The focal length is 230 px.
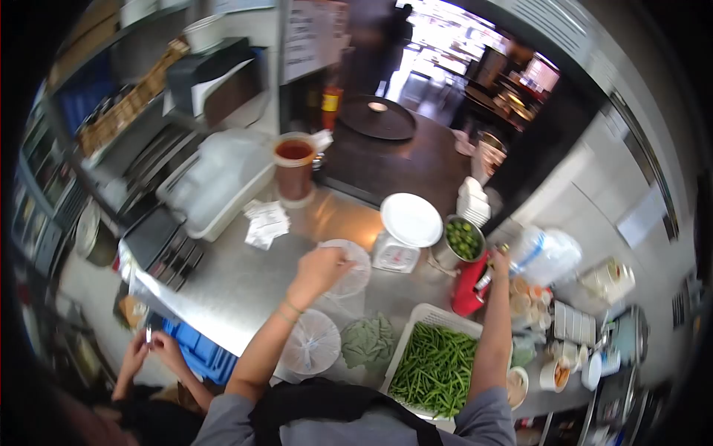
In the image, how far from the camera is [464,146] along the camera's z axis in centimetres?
105.2

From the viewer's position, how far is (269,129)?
2.094 ft

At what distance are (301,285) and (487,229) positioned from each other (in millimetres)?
605

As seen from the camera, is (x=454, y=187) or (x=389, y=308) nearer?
(x=389, y=308)

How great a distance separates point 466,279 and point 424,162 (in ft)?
1.649

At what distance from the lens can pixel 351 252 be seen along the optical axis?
0.567 meters

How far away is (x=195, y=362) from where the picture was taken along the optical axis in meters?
0.668

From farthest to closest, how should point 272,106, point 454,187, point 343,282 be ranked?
point 454,187 → point 272,106 → point 343,282

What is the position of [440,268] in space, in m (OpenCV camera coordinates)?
(0.244, 0.131, 0.694)

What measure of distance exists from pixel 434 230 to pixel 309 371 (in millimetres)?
440

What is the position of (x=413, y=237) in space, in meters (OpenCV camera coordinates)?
(0.120, 0.024, 0.541)

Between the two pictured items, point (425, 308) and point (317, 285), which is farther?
point (425, 308)

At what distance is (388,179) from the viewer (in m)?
0.813

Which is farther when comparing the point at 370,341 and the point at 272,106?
the point at 272,106

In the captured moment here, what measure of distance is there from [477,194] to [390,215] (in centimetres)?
39.3

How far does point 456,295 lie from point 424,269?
14.0 centimetres

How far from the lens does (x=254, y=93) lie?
509mm

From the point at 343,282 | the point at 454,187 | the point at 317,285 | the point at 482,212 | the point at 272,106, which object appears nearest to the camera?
the point at 317,285

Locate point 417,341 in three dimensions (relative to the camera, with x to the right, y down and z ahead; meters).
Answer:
(0.136, 0.289, 0.516)

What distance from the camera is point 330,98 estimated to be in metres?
0.738

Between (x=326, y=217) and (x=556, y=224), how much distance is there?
744mm

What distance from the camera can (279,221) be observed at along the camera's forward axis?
25.63 inches

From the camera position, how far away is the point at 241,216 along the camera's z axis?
623 mm
